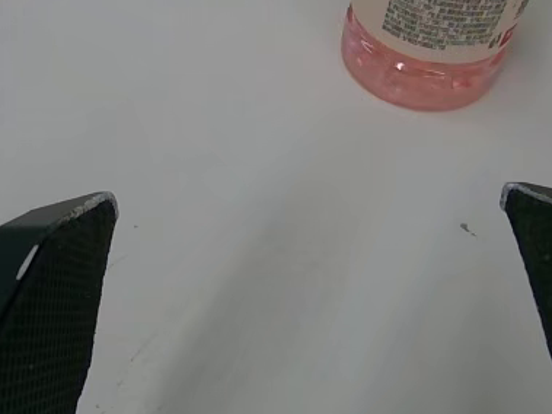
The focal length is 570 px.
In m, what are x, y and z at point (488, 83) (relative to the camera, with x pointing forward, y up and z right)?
(0.222, 0.048, 0.083)

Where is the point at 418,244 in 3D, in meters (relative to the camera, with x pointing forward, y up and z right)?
(0.176, -0.011, 0.043)

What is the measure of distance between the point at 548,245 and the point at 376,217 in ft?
0.302

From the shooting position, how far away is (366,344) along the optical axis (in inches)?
6.17

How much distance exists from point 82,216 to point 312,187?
0.365ft

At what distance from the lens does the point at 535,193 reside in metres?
0.095

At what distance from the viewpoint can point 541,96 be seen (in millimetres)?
222

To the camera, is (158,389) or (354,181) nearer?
(158,389)

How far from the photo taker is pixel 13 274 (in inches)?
2.62

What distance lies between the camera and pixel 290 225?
0.582 ft

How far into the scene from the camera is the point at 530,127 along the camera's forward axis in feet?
0.698

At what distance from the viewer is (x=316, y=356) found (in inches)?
6.08

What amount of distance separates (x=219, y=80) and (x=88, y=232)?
137 mm

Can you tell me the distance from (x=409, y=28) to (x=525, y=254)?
11.8 cm

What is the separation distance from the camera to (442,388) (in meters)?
0.148

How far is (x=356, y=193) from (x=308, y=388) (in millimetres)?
66

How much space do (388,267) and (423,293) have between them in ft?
0.041

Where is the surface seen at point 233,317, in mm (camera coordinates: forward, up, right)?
(159, -30, -12)

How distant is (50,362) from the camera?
7.2 centimetres
